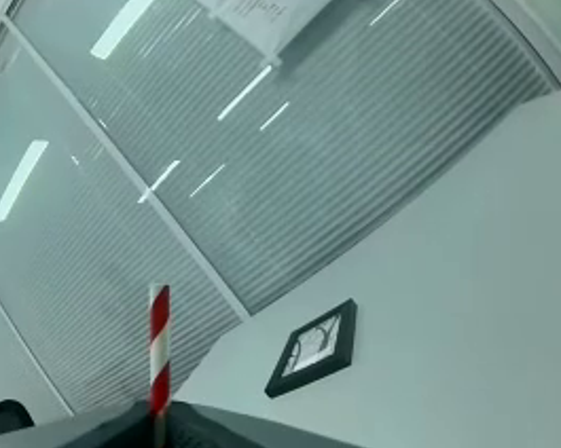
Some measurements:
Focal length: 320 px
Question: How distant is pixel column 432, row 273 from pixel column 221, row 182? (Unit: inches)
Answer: 25.7

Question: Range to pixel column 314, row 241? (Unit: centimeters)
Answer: 90.4

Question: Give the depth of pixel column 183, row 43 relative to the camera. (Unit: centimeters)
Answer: 87.4

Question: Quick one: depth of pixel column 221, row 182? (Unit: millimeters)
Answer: 920

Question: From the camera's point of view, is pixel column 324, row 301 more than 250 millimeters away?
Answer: Yes.

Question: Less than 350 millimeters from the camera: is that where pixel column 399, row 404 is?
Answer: Yes.

